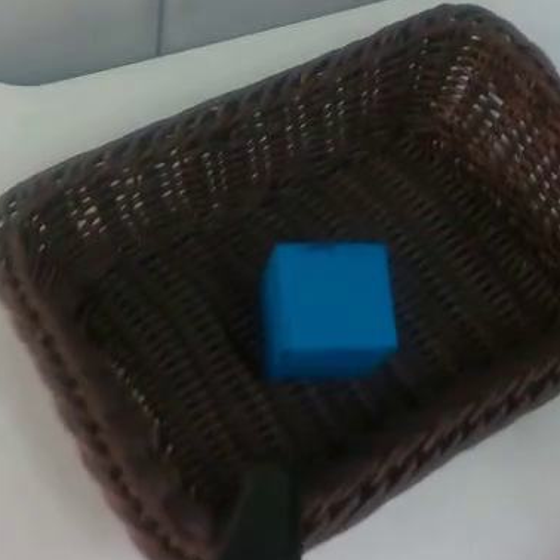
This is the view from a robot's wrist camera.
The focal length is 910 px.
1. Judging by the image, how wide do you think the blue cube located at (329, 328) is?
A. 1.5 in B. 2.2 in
B.
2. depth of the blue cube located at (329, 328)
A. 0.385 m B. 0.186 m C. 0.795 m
A.
